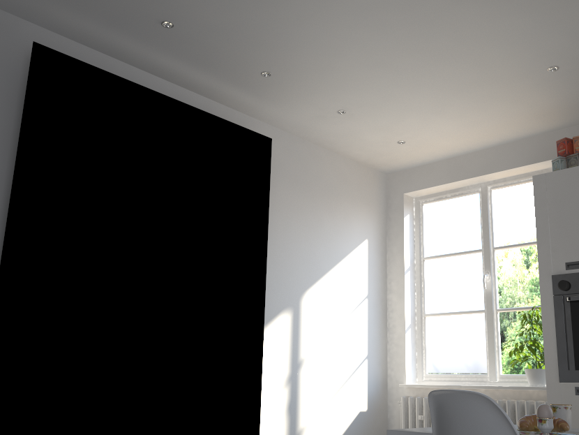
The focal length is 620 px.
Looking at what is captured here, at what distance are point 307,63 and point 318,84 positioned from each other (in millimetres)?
258

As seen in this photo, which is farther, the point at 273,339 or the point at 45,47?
the point at 273,339

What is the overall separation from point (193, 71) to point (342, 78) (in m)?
0.88

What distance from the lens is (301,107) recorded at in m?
4.07

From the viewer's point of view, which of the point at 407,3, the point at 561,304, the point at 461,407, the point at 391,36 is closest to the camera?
the point at 461,407

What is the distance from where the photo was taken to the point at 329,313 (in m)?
4.48

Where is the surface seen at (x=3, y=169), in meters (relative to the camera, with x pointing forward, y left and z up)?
(3.01, 1.37, 0.23)

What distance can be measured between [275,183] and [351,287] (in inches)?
41.0

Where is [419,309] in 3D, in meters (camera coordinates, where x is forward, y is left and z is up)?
(4.94, -1.05, -0.74)

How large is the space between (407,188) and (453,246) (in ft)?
2.01

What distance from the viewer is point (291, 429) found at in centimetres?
404

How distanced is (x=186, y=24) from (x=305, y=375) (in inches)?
93.8

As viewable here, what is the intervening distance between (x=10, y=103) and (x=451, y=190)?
3285 mm

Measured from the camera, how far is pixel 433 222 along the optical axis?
5.07 meters

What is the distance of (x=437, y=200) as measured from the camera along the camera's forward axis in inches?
199

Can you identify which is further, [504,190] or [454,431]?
[504,190]

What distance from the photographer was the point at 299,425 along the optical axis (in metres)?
4.09

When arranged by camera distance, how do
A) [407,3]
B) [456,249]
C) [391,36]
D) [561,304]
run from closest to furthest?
[407,3] < [391,36] < [561,304] < [456,249]

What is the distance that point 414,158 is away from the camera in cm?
490

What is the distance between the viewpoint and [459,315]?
15.5 feet

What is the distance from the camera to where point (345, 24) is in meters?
3.13

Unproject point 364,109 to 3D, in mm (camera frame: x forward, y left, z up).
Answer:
(4078, -495, 708)

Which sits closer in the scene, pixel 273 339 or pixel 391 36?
pixel 391 36
